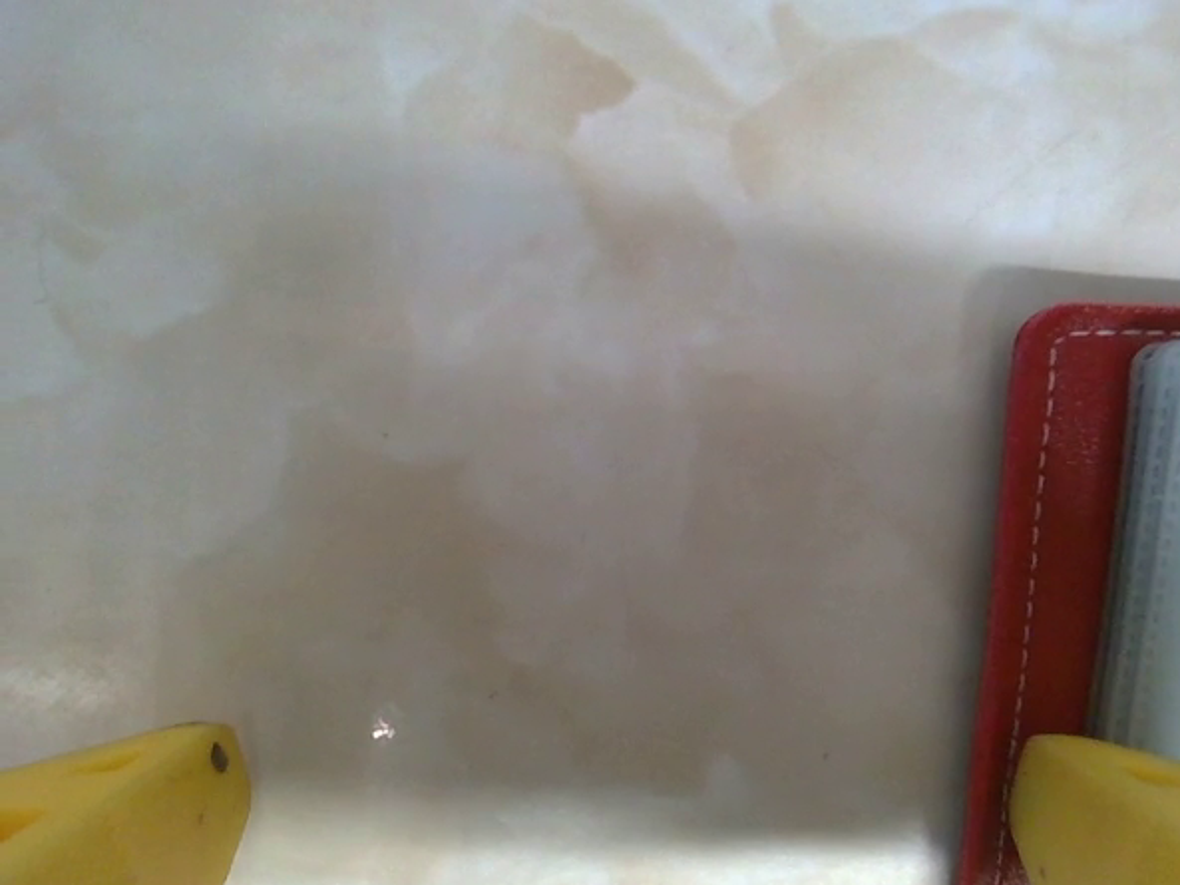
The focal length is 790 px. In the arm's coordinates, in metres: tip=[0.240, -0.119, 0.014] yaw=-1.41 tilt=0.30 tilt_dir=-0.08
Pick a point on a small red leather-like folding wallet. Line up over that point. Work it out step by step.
Small red leather-like folding wallet: at (1071, 356)
Going straight down, the gripper lands at: (627, 748)
Error right in the image ≈ 0.049 m
Error up in the image ≈ 0.049 m
Image right, in the arm's axes = (cos(yaw), sin(yaw)) = (cos(-1.41), sin(-1.41)) = (0.160, -0.987)
Image up, in the arm's axes = (-sin(yaw), cos(yaw)) = (0.987, 0.160)
Move = error right * image right + error up * image up = 0.049 * (0.160, -0.987) + 0.049 * (0.987, 0.160) = (0.056, -0.041) m
Target = tip + move = (0.240, -0.119) + (0.056, -0.041) = (0.296, -0.160) m
Length of the move = sqrt(0.056^2 + (-0.041)^2) = 0.069 m
Lined up before moving (within 0.02 m)? 0.069 >= 0.02, so no
